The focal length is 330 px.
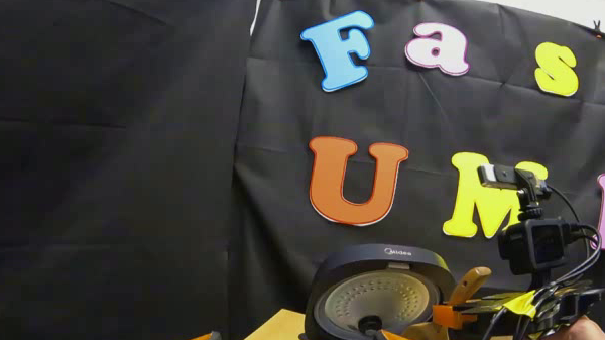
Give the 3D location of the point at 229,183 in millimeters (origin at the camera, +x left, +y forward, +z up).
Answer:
(239, 1031, -46)

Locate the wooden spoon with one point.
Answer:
[468,287]

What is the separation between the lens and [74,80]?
1.939 ft

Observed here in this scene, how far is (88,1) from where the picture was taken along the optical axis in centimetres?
55.4

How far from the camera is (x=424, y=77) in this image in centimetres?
96.0

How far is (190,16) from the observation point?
833 millimetres

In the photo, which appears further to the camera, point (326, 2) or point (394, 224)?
point (326, 2)

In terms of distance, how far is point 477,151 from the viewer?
0.90 meters

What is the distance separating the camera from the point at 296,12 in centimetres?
109.3

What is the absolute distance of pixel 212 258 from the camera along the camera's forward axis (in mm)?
979

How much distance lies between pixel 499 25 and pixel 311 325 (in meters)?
1.19

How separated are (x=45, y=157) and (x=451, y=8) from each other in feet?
4.35

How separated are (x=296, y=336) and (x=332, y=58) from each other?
38.40 inches

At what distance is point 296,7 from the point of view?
3.591ft

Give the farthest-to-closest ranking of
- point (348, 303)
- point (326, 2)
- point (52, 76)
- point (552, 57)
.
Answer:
point (326, 2) → point (552, 57) → point (52, 76) → point (348, 303)

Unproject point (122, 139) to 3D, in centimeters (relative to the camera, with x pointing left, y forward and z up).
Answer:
(45.9, 73.0, 9.7)

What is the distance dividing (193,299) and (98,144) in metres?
0.61

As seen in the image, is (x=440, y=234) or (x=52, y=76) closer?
(x=52, y=76)
